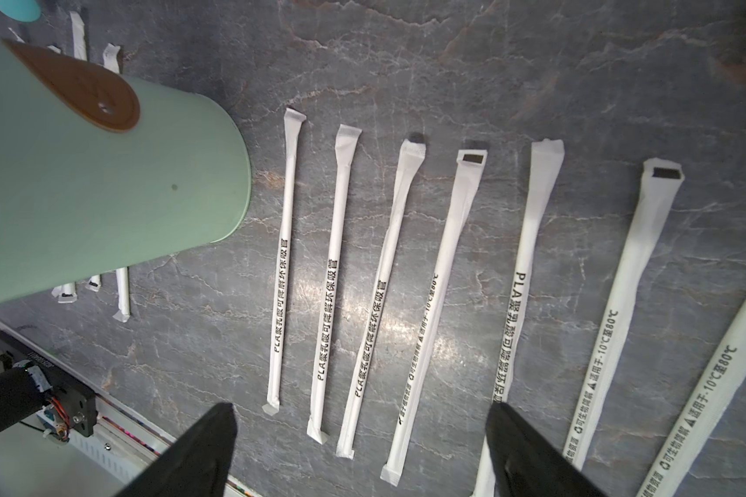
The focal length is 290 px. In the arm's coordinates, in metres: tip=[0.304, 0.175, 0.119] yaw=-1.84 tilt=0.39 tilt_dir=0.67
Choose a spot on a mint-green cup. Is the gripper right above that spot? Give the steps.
Mint-green cup: pixel (65, 201)
Where the gripper would land: (411, 299)
Error right in the picture ≈ -0.125 m
Error up in the picture ≈ 0.063 m
Picture right, in the arm's axes = (cos(yaw), sin(yaw)) = (cos(-1.84), sin(-1.84)) = (-0.266, -0.964)
Picture up, in the arm's axes = (-sin(yaw), cos(yaw)) = (0.964, -0.266)
Move = error right × picture right + error up × picture up = -0.125 × (-0.266, -0.964) + 0.063 × (0.964, -0.266) = (0.094, 0.104) m
New position = tip + move = (0.304, 0.175) + (0.094, 0.104) = (0.398, 0.279) m
Length of the move = √(0.094² + 0.104²) = 0.140 m
Lined up (within 0.02 m)? 0.140 ≥ 0.02, so no
